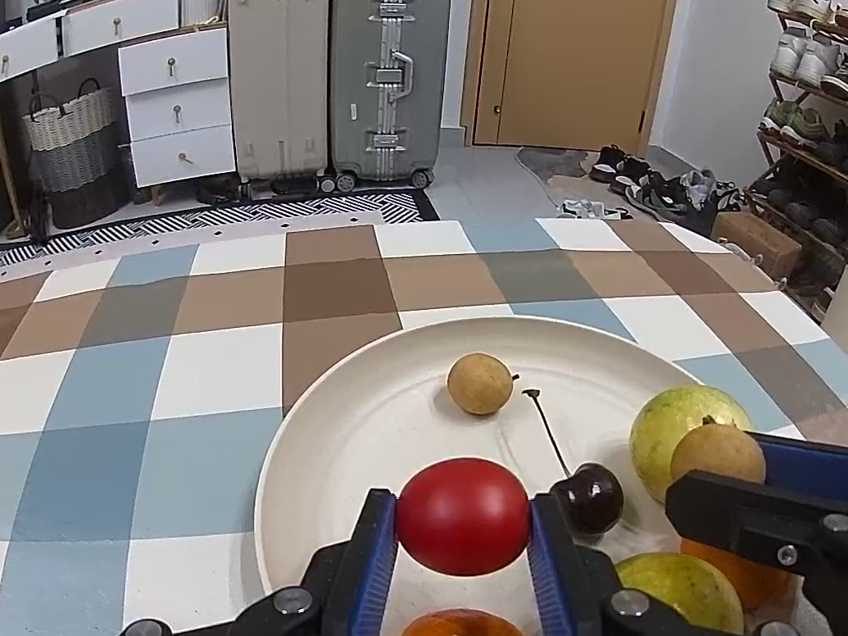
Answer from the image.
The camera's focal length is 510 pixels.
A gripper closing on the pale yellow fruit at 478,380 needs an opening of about 0.029 m.
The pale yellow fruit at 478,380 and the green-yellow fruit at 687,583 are 0.125 m apart.
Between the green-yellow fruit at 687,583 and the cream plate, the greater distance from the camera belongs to the cream plate.
